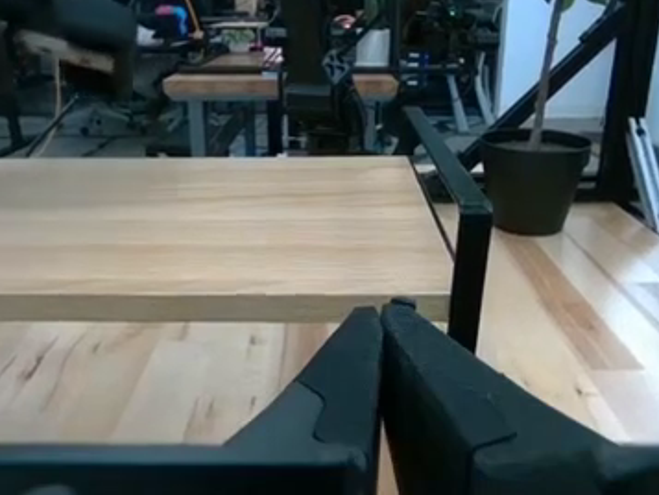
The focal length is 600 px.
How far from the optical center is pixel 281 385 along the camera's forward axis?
1.302 ft

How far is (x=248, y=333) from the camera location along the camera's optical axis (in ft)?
1.504

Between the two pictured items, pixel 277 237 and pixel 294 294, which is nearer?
pixel 294 294

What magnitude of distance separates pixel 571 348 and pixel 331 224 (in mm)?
265

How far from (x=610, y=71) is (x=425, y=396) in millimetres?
758

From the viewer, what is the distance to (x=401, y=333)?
8.9 centimetres

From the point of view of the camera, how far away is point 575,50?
67.0cm

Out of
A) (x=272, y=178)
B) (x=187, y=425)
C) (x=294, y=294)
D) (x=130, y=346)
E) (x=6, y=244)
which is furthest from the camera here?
(x=130, y=346)

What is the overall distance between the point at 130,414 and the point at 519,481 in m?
0.359

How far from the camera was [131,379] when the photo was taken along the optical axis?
0.403 metres

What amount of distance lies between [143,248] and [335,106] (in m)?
0.464

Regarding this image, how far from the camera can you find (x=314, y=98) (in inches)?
25.70

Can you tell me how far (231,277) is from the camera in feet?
0.695

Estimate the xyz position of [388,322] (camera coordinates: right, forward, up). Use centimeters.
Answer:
(0.9, 9.4, -1.2)

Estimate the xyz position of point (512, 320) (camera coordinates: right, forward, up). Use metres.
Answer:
(0.145, 0.475, -0.058)

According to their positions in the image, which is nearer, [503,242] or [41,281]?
[41,281]

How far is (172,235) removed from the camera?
244 millimetres

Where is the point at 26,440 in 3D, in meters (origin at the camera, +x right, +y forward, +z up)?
(-0.176, 0.350, -0.112)

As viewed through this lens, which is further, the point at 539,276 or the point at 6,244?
the point at 539,276

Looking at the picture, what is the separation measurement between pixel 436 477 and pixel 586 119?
2.481ft

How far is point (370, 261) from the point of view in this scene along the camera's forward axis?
22.2 cm

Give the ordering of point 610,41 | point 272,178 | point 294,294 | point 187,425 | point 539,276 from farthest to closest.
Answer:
point 610,41
point 539,276
point 187,425
point 272,178
point 294,294
